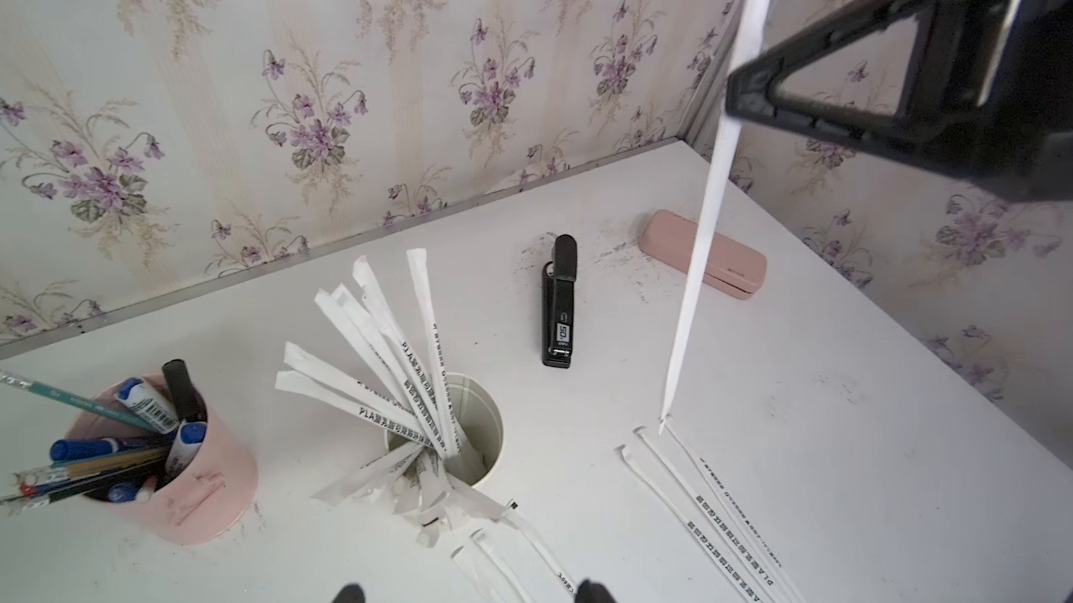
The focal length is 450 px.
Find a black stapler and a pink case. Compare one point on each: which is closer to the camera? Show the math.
Black stapler: pixel (561, 311), depth ≈ 51.1 cm
Pink case: pixel (732, 261), depth ≈ 60.3 cm
Comparison: 51.1 < 60.3
Closer: black stapler
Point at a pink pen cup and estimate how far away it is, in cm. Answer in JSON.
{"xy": [210, 485], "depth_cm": 33.6}
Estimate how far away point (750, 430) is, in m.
0.504
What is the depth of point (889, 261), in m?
0.663
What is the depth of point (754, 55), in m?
0.174
